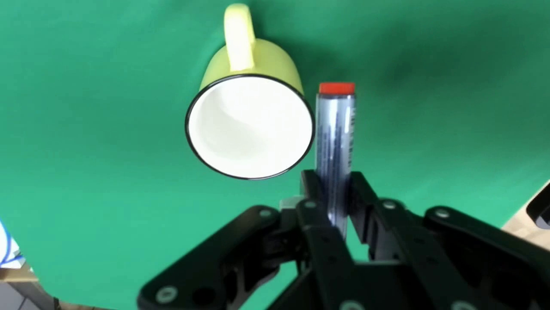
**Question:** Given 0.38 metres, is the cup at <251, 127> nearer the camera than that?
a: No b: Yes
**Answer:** b

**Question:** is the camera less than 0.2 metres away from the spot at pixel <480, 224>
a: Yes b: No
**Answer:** a

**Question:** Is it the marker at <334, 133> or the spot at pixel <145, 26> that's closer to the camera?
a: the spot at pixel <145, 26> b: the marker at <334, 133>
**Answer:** b

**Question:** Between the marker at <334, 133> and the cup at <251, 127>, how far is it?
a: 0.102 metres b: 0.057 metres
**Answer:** a

